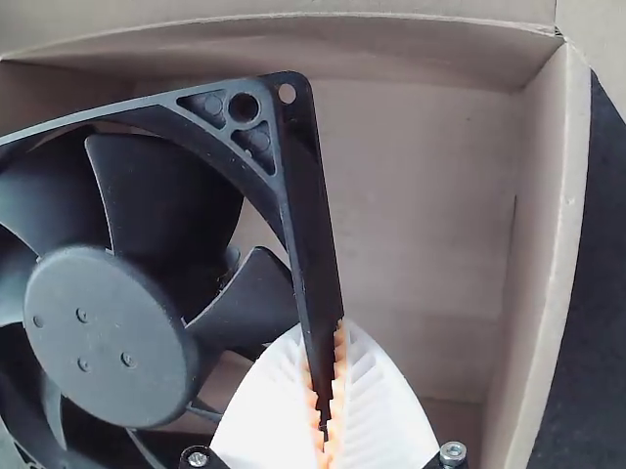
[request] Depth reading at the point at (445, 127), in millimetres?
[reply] 185
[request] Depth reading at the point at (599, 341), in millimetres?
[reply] 181
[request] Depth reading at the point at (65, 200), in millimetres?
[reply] 131
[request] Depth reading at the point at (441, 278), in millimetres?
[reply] 194
